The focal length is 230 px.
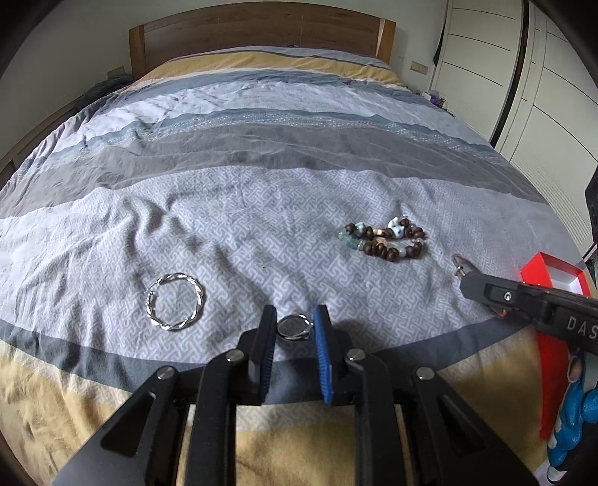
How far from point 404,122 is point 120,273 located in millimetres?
568

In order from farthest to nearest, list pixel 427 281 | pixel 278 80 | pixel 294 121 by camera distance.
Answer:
pixel 278 80
pixel 294 121
pixel 427 281

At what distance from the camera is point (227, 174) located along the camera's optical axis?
20.8cm

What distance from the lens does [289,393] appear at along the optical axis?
0.10m

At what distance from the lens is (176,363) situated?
0.343ft

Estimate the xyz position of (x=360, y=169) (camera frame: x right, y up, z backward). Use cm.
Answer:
(7.3, 9.2, -24.0)

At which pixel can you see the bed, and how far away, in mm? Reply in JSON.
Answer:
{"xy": [262, 194], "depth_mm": 196}

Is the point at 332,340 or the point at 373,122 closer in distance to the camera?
the point at 332,340

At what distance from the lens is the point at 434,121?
1.707ft

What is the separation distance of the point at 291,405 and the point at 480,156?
2.037 feet

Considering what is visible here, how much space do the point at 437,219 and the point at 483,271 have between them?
0.07m

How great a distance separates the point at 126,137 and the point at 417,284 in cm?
49.0

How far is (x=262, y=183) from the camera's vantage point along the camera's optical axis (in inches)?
8.02

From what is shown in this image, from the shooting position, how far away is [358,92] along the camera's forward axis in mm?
587

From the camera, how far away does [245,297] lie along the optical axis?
0.444 ft

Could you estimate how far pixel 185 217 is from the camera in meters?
0.17

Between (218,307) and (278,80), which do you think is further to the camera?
(278,80)

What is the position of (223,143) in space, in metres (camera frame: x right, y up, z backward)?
(-0.094, 0.139, -0.262)
